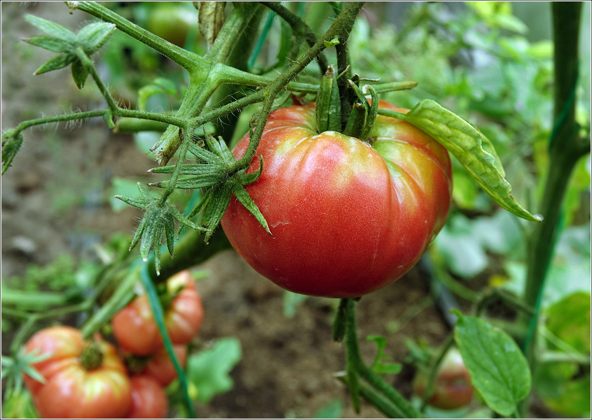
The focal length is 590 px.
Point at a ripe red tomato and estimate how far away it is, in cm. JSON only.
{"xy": [341, 203], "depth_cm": 24.1}
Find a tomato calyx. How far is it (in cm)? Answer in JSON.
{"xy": [215, 183], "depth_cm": 23.1}
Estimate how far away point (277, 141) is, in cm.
25.2
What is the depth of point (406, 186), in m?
0.256
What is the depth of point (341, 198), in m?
0.241
